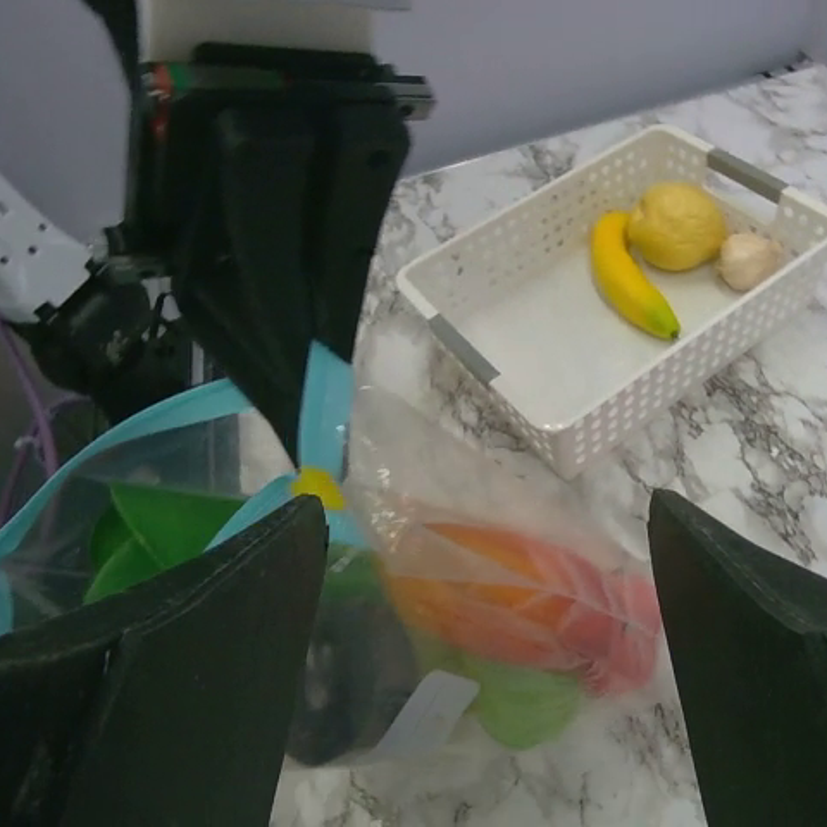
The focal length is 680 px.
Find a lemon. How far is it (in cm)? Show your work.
Location: (677, 224)
Edge pixels: (644, 194), (708, 259)
Span in the image = sqrt((708 - 644)^2 + (259 - 194)^2) = 91 px
Actual span ≈ 7.8 cm
Depth = focal length * actual span / span in the image = 680 * 7.8 / 91 = 58.3 cm
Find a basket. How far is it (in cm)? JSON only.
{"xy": [505, 297], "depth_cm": 62.0}
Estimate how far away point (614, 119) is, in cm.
77.3
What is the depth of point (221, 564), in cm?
10.3
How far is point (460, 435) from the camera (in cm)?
54.2
